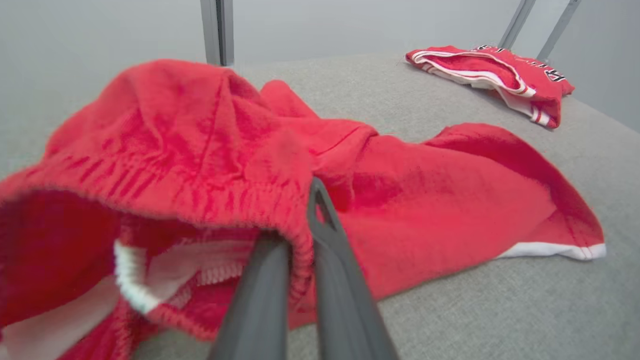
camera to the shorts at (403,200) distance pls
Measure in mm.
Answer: 183
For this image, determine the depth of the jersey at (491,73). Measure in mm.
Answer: 372
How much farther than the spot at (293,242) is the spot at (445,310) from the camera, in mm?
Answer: 92
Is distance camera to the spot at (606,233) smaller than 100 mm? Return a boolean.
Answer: false
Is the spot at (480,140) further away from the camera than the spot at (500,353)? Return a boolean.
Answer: true
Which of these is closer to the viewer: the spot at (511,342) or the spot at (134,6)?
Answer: spot at (511,342)
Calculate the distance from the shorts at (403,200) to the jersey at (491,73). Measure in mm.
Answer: 294
